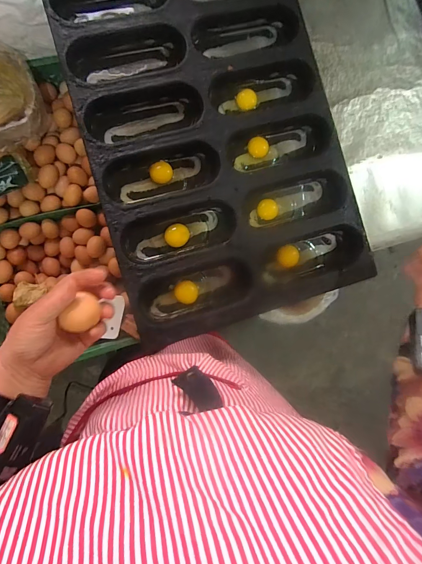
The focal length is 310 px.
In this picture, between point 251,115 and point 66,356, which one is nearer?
point 66,356

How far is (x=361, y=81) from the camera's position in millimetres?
583

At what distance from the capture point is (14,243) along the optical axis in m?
0.681

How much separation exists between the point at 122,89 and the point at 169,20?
0.443 ft

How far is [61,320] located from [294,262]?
380 mm

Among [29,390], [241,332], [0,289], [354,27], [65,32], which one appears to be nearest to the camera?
[29,390]

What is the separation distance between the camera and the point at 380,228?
60.1cm

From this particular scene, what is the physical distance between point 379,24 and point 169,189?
0.520 metres

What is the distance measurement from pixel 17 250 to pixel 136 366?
44.9 centimetres

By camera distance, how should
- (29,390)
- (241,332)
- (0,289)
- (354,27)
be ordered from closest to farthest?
(29,390), (354,27), (0,289), (241,332)

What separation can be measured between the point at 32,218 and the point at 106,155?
355 mm

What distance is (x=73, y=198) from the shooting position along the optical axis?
2.238ft

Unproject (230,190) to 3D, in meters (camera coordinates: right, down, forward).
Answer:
(0.029, -0.146, 0.490)

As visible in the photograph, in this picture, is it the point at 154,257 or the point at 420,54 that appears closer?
the point at 154,257

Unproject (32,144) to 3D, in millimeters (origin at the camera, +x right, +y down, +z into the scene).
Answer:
(-402, -311, 654)

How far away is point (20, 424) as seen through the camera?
0.265 meters

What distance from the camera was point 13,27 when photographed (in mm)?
545

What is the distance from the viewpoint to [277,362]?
4.519ft

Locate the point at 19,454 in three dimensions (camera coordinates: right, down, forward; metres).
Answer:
(-0.166, 0.147, 0.267)

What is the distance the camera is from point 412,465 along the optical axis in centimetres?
32.8

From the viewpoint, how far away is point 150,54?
49.8cm

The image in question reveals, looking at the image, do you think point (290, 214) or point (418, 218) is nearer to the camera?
point (290, 214)

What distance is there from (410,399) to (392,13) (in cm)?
68.6
